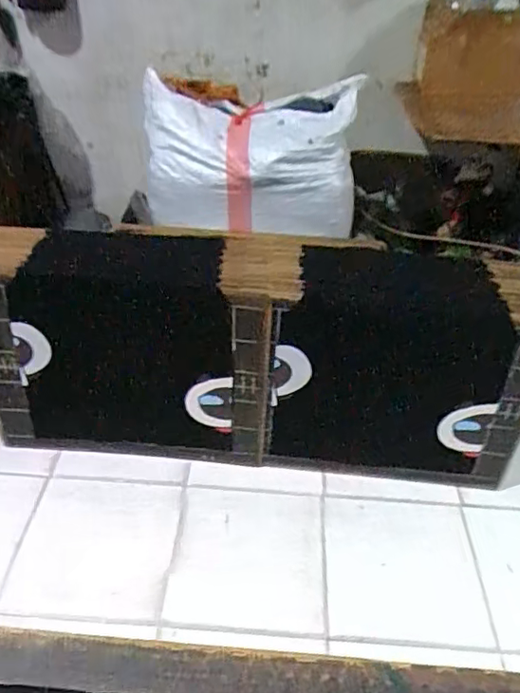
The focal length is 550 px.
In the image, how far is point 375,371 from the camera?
148.4 cm

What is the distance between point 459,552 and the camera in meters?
1.467

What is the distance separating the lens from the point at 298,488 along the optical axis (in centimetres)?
160.8

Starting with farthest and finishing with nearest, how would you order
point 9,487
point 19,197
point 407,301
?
point 19,197 > point 9,487 > point 407,301

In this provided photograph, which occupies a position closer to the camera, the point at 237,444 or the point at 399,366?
the point at 399,366

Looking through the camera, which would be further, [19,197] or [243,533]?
[19,197]

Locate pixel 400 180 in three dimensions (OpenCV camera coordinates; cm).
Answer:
(55.3, -65.0, 215.3)

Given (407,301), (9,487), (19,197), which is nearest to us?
(407,301)

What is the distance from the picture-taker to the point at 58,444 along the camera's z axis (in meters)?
1.710

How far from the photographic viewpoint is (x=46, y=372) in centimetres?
158.2

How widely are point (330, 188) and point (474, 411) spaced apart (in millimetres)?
721

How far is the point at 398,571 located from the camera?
1.397m

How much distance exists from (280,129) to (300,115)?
0.100 meters

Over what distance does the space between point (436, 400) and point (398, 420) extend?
12.3 centimetres

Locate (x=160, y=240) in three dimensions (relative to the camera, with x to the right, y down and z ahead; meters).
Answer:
(-0.256, -0.273, 1.417)

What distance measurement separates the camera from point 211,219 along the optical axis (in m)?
1.612

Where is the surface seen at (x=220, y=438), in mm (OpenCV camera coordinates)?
(-118, 275, 1645)

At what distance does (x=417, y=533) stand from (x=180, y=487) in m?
0.676

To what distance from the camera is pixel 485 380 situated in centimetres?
144.1

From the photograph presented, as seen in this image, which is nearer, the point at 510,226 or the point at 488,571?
the point at 488,571

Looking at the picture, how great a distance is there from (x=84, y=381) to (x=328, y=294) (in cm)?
74.4

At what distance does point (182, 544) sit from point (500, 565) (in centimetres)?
84.6

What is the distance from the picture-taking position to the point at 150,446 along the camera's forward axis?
1.689 meters
